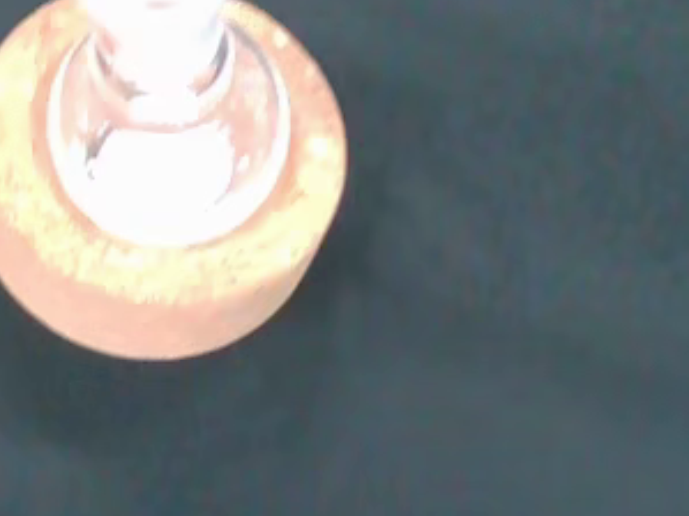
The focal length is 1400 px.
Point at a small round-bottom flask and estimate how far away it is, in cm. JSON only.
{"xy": [160, 137], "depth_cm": 28.0}
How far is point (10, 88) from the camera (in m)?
0.291
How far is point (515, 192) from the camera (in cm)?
34.5
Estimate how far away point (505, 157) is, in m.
0.348
